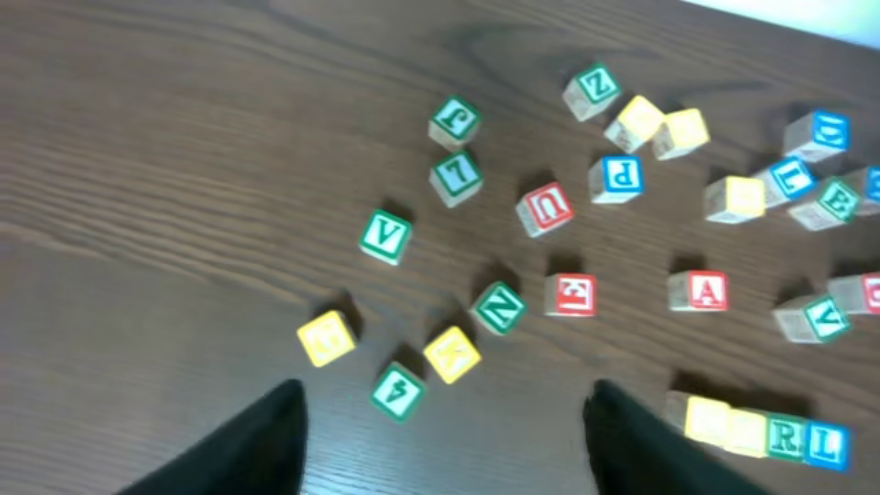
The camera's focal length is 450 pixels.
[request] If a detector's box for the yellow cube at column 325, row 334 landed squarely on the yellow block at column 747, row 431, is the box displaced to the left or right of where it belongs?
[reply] right
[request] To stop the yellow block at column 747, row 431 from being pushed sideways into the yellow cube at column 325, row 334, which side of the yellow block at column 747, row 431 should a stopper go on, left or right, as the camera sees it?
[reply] left
